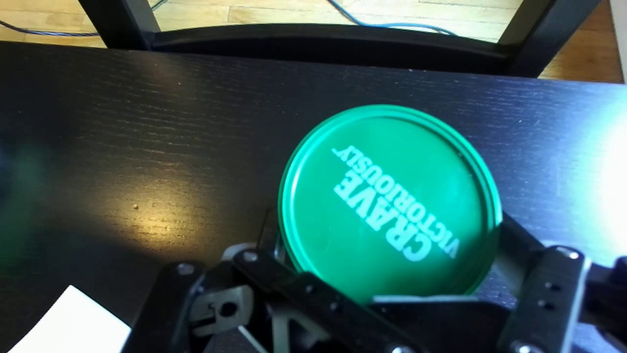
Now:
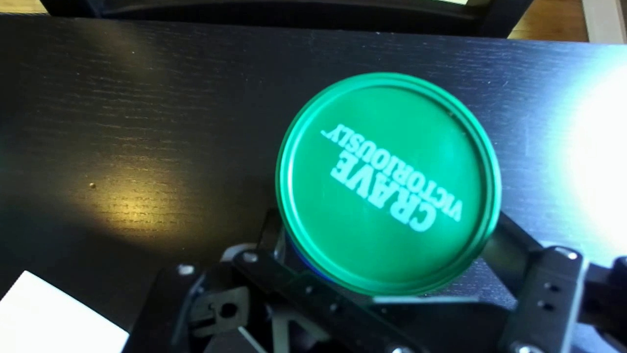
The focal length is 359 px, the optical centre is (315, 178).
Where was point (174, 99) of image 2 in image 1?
[215, 128]
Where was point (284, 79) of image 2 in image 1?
[319, 112]
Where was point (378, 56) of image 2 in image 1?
[410, 93]
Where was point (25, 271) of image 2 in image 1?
[70, 286]
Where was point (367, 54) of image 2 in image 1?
[399, 91]
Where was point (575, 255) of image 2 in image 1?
on the gripper
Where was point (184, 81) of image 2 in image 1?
[224, 111]
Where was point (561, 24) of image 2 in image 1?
[591, 55]
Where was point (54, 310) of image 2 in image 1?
[93, 325]
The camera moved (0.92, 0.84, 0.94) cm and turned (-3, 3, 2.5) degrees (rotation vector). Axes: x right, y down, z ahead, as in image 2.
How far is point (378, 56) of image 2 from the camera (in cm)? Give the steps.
In image 1: (410, 93)
Lens distortion: small
With the camera's turn undone = (410, 93) rotated by (3, -3, -2.5) degrees = (387, 70)
Parallax in y = 70 - 56 = 14 px
Pixels from centre = 70 - 178 = -108 px
Depth = (focal length · move down - pixels from centre · move ahead) / parallax = (359 · 0.84 - (-108) · 0.94) / 14 = (301.56 - (-101.52)) / 14 = 403.08 / 14 = 28.8 cm
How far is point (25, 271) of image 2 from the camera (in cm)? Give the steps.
In image 1: (70, 286)
Lens distortion: small
With the camera's turn undone = (70, 286) rotated by (3, -3, -2.5) degrees = (50, 281)
Parallax in x = 50 - 25 = 25 px
Pixels from centre = 50 - 315 = -265 px
Depth = (focal length · move right - pixels from centre · move ahead) / parallax = (359 · 0.92 - (-265) · 0.94) / 25 = (330.28 - (-249.1)) / 25 = 579.38 / 25 = 23.2 cm
